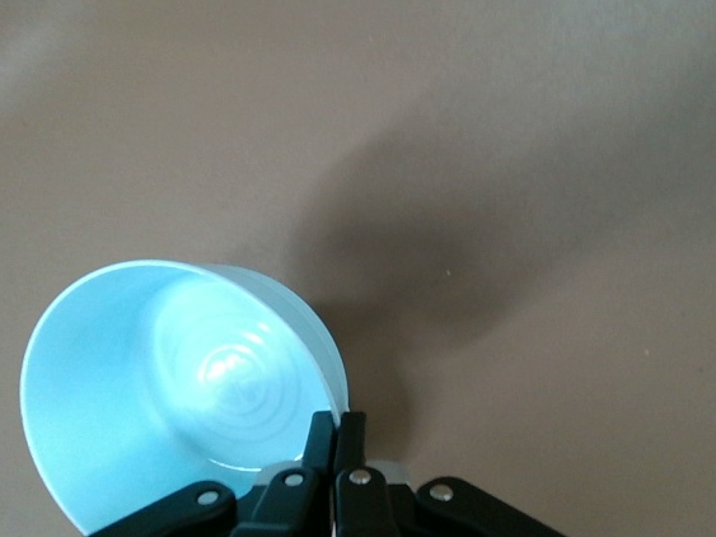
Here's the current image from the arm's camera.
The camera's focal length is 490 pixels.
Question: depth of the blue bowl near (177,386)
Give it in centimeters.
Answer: 21.0

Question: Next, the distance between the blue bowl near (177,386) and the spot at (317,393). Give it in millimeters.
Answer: 60

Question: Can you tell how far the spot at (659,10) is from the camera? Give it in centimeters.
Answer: 21.2

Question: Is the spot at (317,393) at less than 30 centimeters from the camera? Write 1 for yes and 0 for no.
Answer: 1

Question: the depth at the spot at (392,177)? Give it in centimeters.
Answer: 25.5

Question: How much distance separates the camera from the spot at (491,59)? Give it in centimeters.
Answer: 23.1

